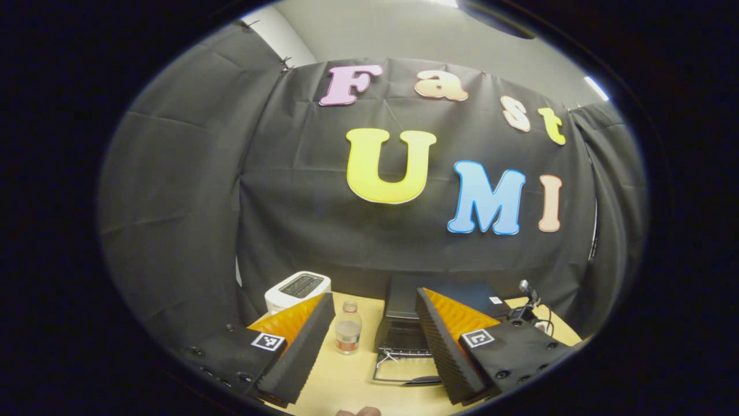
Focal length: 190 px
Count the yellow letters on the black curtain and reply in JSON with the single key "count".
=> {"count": 2}
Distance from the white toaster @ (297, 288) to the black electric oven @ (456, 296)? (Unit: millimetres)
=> 457 mm
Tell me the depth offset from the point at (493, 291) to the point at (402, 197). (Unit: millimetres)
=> 224 mm
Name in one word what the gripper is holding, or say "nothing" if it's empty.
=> Nothing
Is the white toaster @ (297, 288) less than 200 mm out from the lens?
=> no
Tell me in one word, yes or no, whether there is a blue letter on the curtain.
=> Yes
